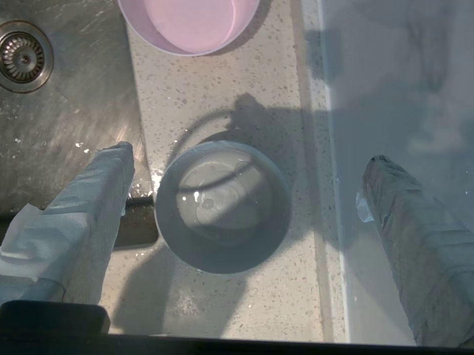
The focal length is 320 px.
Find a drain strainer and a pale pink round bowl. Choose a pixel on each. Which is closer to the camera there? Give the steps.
Drain strainer: pixel (19, 53), depth ≈ 53.8 cm
Pale pink round bowl: pixel (188, 27), depth ≈ 30.1 cm
Compare the depths: 30.1 < 53.8
Answer: pale pink round bowl
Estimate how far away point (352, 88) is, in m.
0.25
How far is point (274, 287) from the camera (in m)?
0.33
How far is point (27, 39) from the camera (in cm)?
53.5
